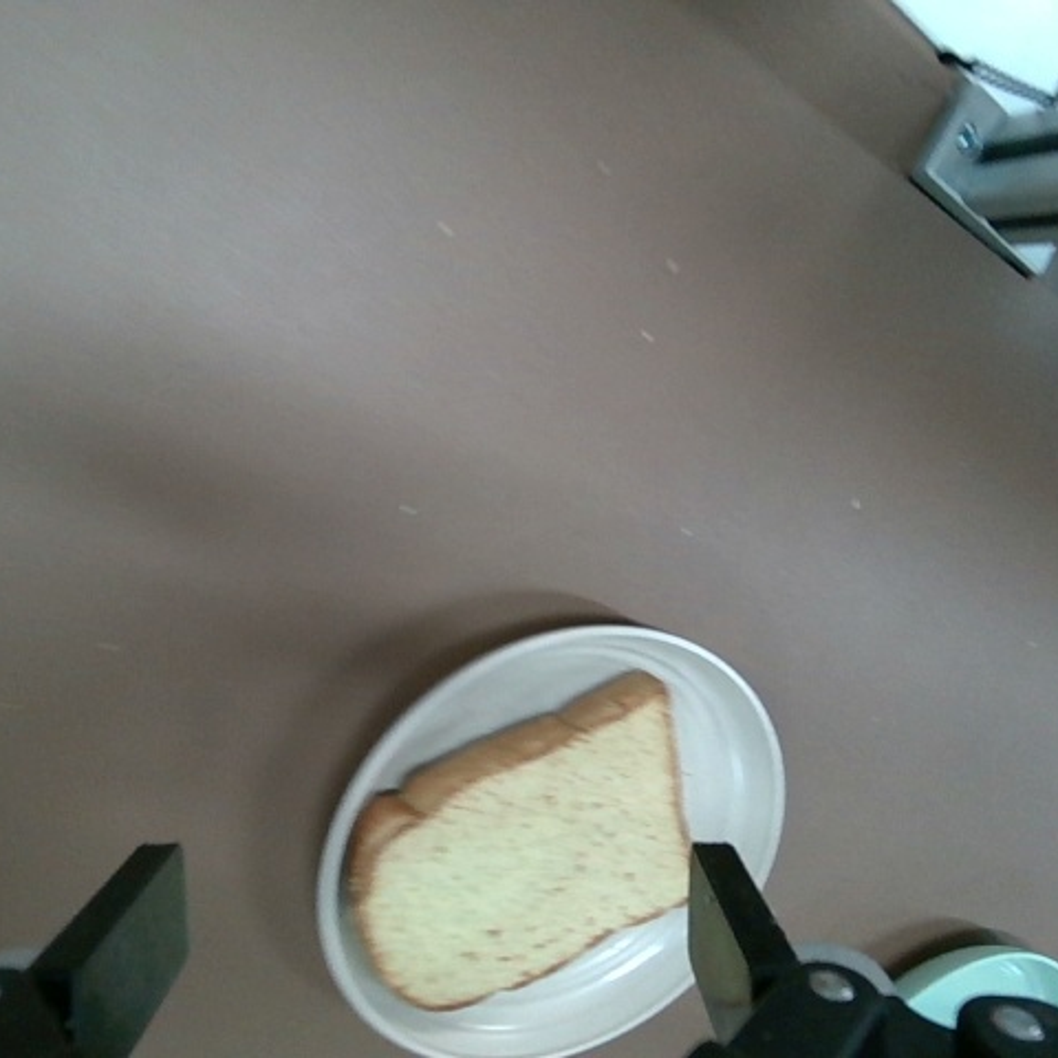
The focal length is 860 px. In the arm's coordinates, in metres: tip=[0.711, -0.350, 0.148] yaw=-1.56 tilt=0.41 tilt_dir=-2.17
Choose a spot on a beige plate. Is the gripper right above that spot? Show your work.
Beige plate: pixel (743, 752)
Spot straight below the gripper: (317, 585)
Error right in the image: about 0.174 m
Error up in the image: about -0.097 m
Image right, in the arm's axes = (cos(yaw), sin(yaw)) = (cos(-1.56), sin(-1.56)) = (0.011, -1.000)
Image up, in the arm's axes = (-sin(yaw), cos(yaw)) = (1.000, 0.011)
Move = error right * image right + error up * image up = 0.174 * (0.011, -1.000) + (-0.097) * (1.000, 0.011) = (-0.095, -0.175) m
Goal = tip + move = (0.711, -0.350) + (-0.095, -0.175) = (0.616, -0.525) m
Length of the move = sqrt((-0.095)^2 + (-0.175)^2) = 0.199 m
Lined up (within 0.02 m)? 0.199 >= 0.02, so no
